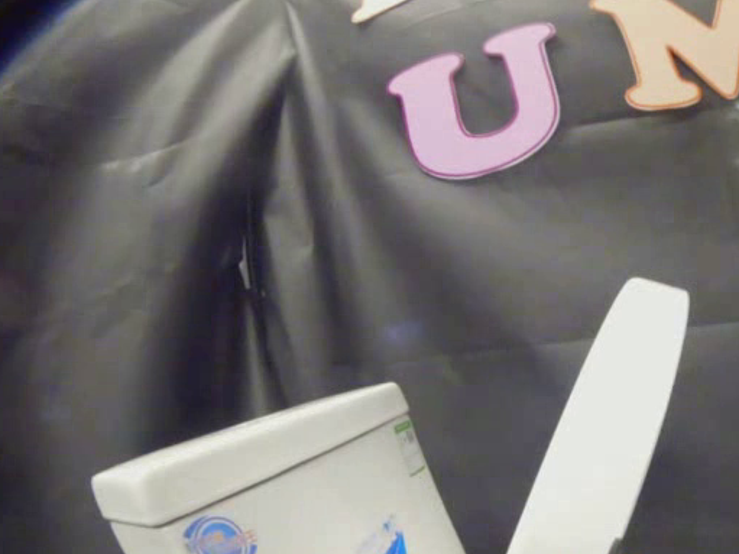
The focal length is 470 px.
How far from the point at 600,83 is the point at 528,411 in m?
0.614

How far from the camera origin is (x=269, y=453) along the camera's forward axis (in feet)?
1.065

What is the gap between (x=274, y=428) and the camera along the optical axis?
1.119ft

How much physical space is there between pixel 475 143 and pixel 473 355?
1.312ft

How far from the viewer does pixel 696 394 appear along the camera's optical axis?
0.506 meters

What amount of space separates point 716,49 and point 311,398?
0.904 m

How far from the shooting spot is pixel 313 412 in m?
0.384

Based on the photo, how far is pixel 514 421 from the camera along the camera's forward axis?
0.663 meters

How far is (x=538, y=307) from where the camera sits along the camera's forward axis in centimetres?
65.9

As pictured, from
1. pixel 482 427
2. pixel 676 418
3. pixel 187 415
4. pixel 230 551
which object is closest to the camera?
pixel 230 551

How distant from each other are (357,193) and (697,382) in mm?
681

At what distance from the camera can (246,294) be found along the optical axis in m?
0.789

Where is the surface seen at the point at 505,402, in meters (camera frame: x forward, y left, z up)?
(0.674, -0.203, -0.219)

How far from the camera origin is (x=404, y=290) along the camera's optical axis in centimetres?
79.7

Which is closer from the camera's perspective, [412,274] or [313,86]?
[412,274]

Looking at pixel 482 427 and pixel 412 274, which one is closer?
pixel 482 427

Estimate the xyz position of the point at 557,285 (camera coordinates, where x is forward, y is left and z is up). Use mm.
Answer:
(647, -268, -11)

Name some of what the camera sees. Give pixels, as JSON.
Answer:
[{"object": "smooth white plastic toilet lid", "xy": [603, 431]}]
